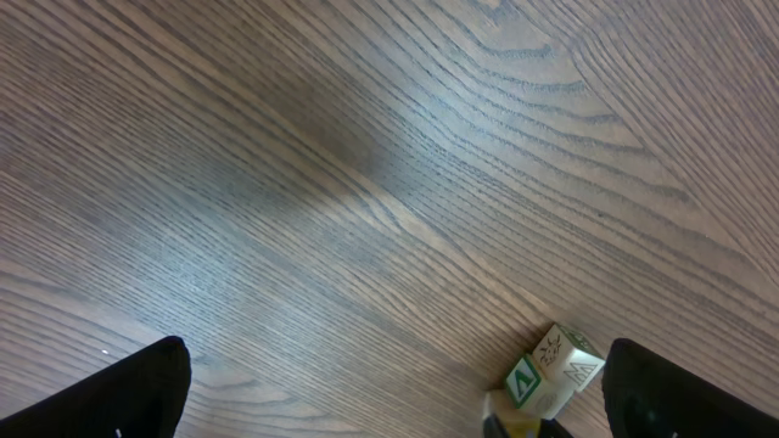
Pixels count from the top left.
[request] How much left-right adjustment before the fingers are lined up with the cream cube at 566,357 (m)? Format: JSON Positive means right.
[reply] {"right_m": 0.119}
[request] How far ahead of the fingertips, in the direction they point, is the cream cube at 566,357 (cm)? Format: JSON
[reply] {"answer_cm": 12.8}
